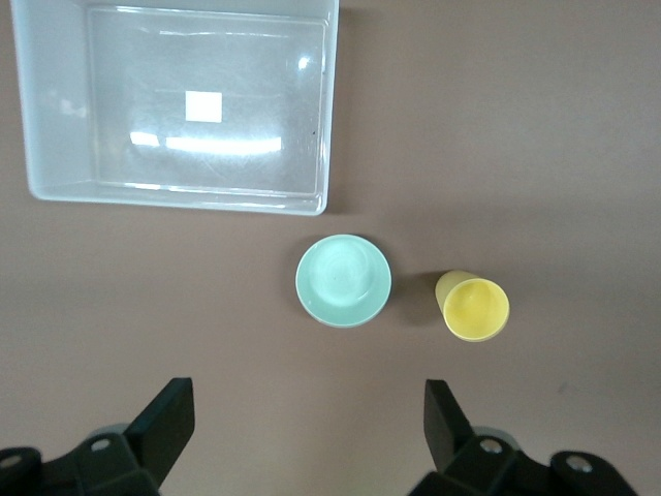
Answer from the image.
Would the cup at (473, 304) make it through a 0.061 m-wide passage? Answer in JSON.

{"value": false}

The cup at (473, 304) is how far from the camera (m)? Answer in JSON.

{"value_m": 0.510}

